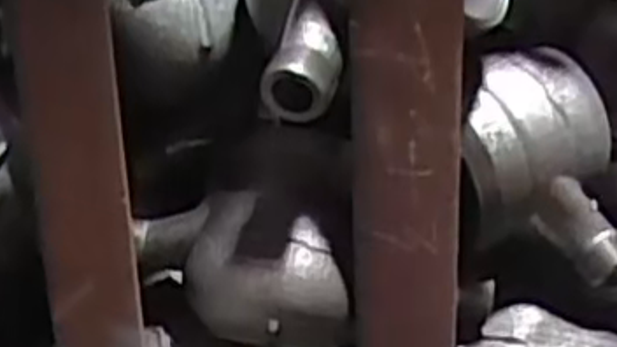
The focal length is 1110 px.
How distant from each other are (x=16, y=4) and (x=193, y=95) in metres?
0.085

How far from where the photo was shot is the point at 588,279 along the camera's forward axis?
0.483 meters

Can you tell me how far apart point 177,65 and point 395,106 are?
0.091 metres

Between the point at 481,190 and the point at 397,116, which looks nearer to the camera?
the point at 397,116

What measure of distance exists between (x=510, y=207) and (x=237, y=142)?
11.6 centimetres

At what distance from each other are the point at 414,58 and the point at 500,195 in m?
0.086

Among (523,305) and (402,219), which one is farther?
(523,305)

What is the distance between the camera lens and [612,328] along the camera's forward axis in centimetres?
48.3

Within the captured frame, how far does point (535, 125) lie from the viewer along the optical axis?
1.510ft

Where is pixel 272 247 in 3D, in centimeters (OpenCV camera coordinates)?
(-1.4, 3.0, 44.4)

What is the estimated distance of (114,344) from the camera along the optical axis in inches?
18.38

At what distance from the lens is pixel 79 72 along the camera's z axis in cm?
40.1

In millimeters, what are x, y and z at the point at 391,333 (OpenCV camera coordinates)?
(34, 66, 463)

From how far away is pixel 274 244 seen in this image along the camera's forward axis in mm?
444

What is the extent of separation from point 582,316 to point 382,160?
13.1 cm

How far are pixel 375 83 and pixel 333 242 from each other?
72mm

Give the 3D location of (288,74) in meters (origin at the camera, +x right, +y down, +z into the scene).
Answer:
(-0.007, -0.034, 0.389)

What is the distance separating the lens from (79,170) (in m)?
0.424

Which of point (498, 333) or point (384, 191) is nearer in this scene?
point (384, 191)

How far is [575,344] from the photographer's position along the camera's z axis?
0.474m

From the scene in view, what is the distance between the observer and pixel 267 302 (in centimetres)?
44.1
